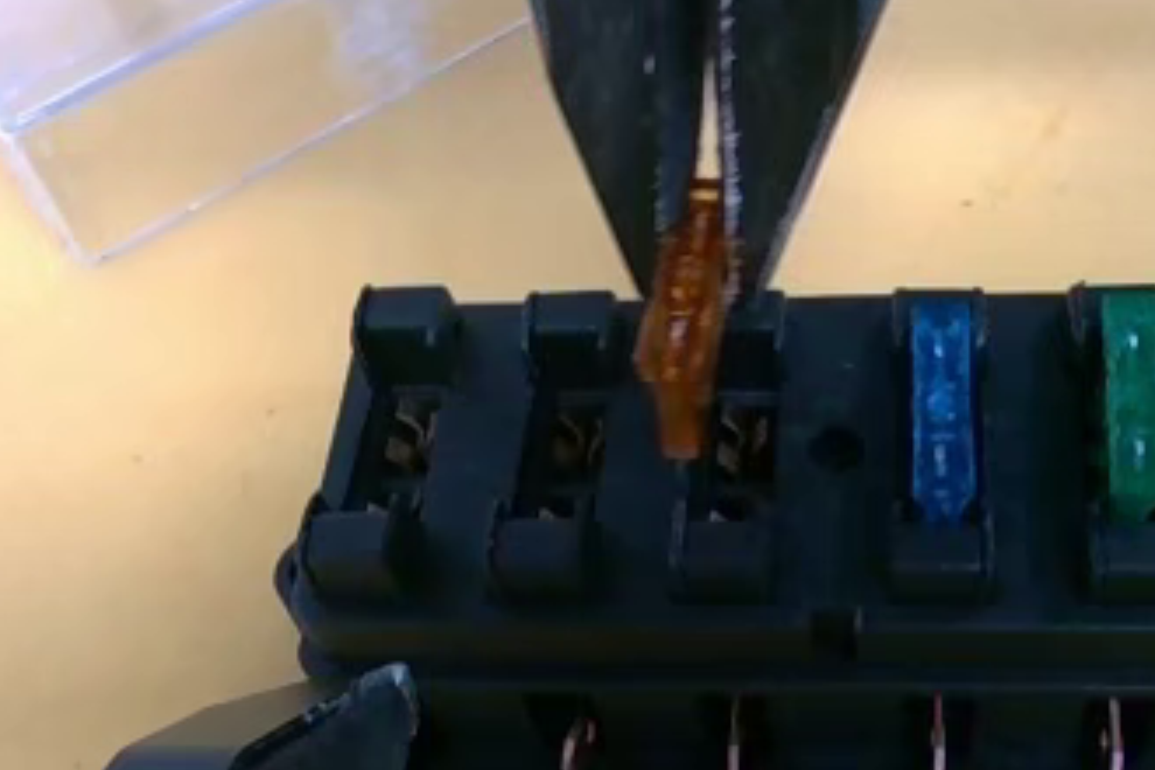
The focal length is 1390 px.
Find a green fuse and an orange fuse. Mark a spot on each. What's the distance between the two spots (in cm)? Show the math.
Green fuse: at (1139, 421), depth ≈ 11.7 cm
Orange fuse: at (680, 341), depth ≈ 11.0 cm
Gap in the image plane ≈ 3.9 cm
Depth gap = 11.7 - 11.0 = 0.7 cm
Distance = √(gap in the image plane² + depth gap²) = √(3.9² + 0.7²) = 4.0 cm
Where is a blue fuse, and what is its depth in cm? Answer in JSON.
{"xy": [943, 397], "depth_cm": 12.1}
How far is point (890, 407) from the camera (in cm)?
12.6
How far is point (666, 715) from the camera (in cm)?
12.5
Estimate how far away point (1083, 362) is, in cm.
12.5
